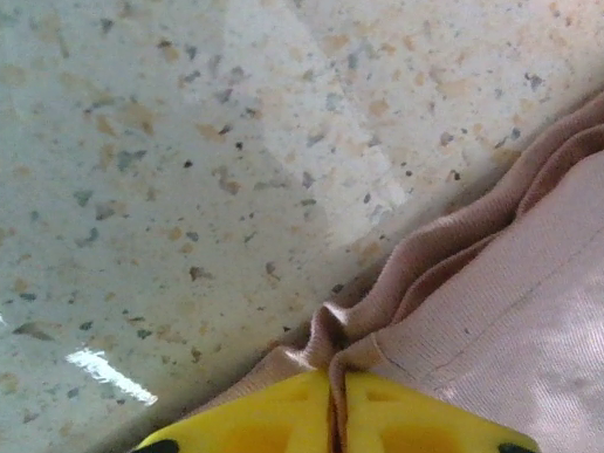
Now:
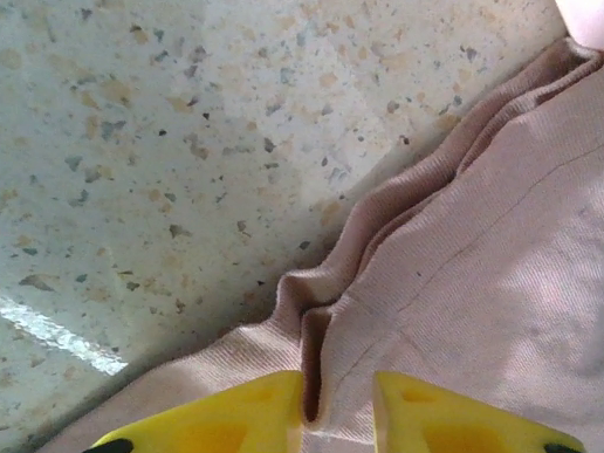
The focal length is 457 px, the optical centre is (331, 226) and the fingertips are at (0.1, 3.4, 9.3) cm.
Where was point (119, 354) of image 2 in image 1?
[125, 407]
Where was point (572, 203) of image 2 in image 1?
out of view
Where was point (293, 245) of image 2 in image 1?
[325, 288]
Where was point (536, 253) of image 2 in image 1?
[589, 302]
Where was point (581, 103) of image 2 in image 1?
out of view
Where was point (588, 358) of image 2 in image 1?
out of view
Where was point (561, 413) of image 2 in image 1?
out of view
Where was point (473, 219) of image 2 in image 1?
[530, 267]
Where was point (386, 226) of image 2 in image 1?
[433, 268]
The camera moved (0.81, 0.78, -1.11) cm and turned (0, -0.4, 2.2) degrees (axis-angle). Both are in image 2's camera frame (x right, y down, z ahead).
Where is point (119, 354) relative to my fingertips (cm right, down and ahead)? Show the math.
In image 1: (125, 407)
Lens distortion: small
Without the rotation = (125, 407) rotated by (0, 0.4, -2.2) degrees = (136, 414)
Shift in y = 414 - 354 = 60 px
Pixels from centre = 414 - 226 = 188 px
Depth = (focal length * move down - pixels from centre * move ahead) / shift = (457 * 0.78 - 188 * (-1.11)) / 60 = (356.46 - (-208.68)) / 60 = 565.14 / 60 = 9.4 cm
Right of the camera = (x - centre x) * depth / focal length = (119 - 331) * 9.4 / 457 = -4.4 cm
Down from the camera = (y - centre y) * depth / focal length = (354 - 226) * 9.4 / 457 = 2.6 cm
Offset = (right, down, depth) - fingertips = (-4.4, 2.6, 9.4) - (0.1, 3.4, 9.3) = (-4.5, -0.8, 0.1) cm
Is that point where the fingertips would close? maybe
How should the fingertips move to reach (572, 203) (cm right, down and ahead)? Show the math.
In image 1: out of view, so can't triangulate
Depth by eye ≈ 11.0 cm
Right of the camera = (x - centre x) * depth / focal length = (572 - 331) * 11.0 / 457 = 5.8 cm
Down from the camera = (y - centre y) * depth / focal length = (203 - 226) * 11.0 / 457 = -0.6 cm
Offset = (right, down, depth) - fingertips = (5.8, -0.6, 11.0) - (0.1, 3.4, 9.3) = (5.7, -4.0, 1.7) cm
Is that point where the fingertips would close? no
